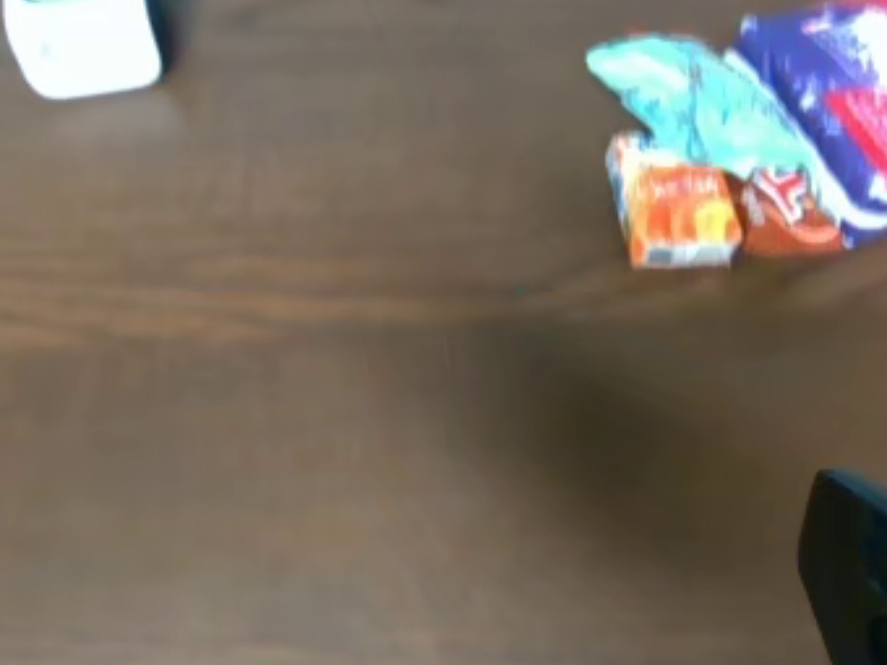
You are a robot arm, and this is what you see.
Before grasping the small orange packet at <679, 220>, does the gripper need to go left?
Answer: No.
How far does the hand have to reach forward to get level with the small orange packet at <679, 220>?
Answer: Roughly 0.326 metres.
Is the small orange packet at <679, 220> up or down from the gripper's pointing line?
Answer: Down.
